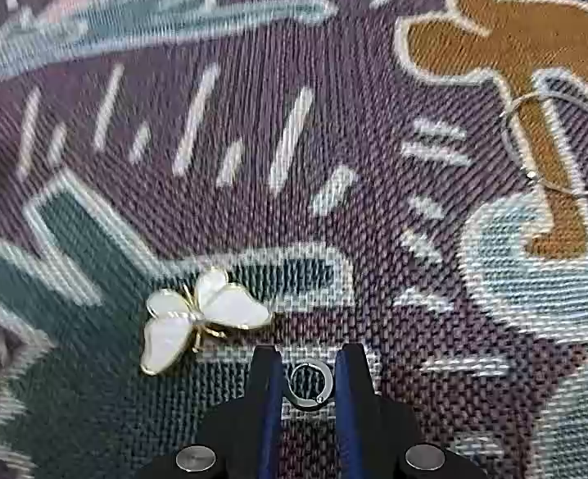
Can you see whether the surface at (x=115, y=42) or the worktop at (x=582, y=407) is farther from the camera? the surface at (x=115, y=42)
Can you see whether the surface at (x=116, y=140) or the surface at (x=549, y=276) is farther from the camera? the surface at (x=116, y=140)
Can you see whether the surface at (x=269, y=227) or the surface at (x=214, y=107) is farther from the camera? the surface at (x=214, y=107)
Can you see whether the surface at (x=96, y=230) or the white-and-gold butterfly brooch at (x=203, y=316) is farther from the camera? the surface at (x=96, y=230)
What's the distance from my viewpoint to the surface at (x=205, y=402)? The surface at (x=205, y=402) sits about 140 mm away.
